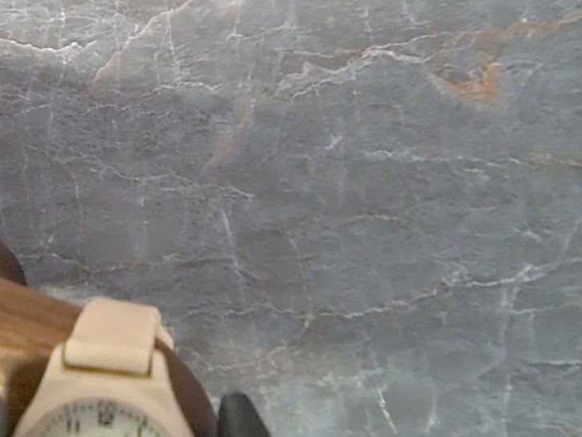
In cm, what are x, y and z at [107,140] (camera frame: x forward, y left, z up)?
(17.9, 6.2, 2.4)

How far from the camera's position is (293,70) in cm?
18.9

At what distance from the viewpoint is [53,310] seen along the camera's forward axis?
0.100 metres

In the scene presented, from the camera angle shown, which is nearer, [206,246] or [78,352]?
[78,352]

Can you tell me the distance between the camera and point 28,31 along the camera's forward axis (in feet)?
0.582

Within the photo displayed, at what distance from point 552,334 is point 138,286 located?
118 mm

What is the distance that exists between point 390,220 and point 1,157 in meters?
0.130

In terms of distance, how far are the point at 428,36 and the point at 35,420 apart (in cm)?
16.6

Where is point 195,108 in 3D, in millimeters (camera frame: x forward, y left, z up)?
(184, 32, 34)

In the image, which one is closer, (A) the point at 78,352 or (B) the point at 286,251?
(A) the point at 78,352

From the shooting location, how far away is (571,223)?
19.6cm

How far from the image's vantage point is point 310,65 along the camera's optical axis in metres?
0.189

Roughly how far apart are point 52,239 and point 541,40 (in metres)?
0.167

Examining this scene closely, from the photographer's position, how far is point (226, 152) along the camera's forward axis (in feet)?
0.604

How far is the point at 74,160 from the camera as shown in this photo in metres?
0.177

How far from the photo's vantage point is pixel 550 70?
0.199 metres

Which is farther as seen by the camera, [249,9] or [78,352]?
[249,9]

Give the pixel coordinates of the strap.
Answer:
(115,334)
